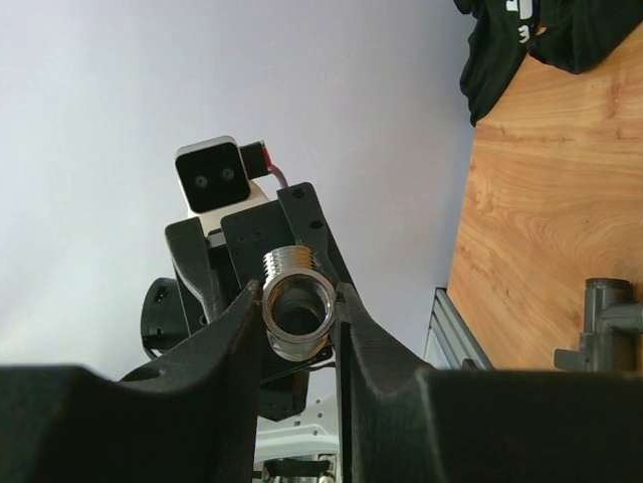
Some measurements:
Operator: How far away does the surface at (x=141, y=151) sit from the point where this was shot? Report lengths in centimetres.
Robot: 70.6cm.
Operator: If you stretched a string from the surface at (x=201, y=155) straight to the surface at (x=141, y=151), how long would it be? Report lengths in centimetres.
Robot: 49.3cm.
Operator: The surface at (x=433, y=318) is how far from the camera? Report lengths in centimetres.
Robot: 75.3cm.
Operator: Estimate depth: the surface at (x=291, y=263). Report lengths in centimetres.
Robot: 15.2cm.
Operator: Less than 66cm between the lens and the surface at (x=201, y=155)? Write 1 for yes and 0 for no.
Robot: 1
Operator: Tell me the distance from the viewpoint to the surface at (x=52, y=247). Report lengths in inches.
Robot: 29.8in.
